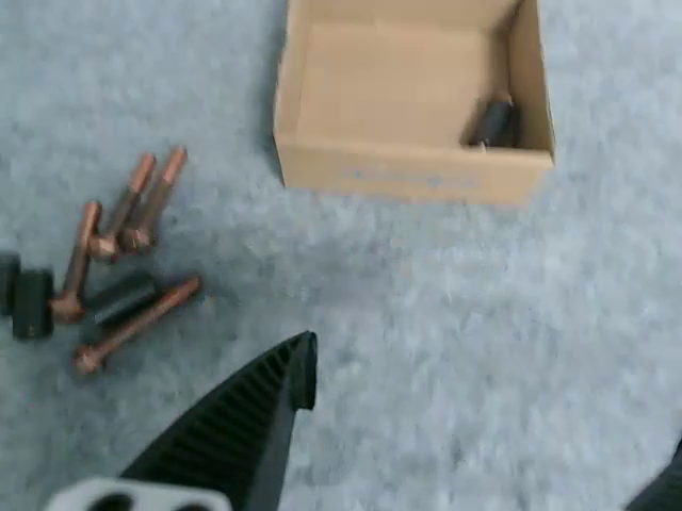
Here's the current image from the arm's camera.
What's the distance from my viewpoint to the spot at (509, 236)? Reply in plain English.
It's 29.9 cm away.
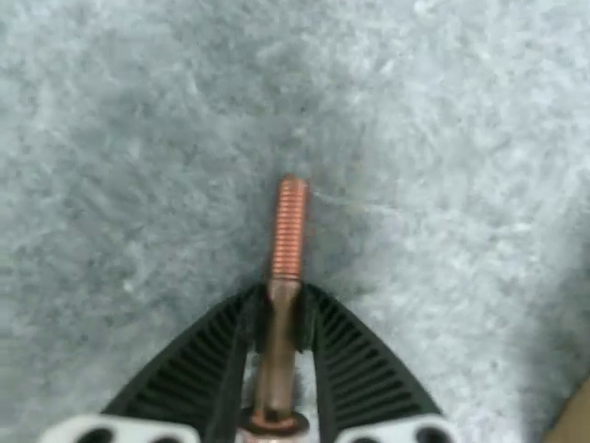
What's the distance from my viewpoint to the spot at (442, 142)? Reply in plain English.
It's 12.6 cm away.
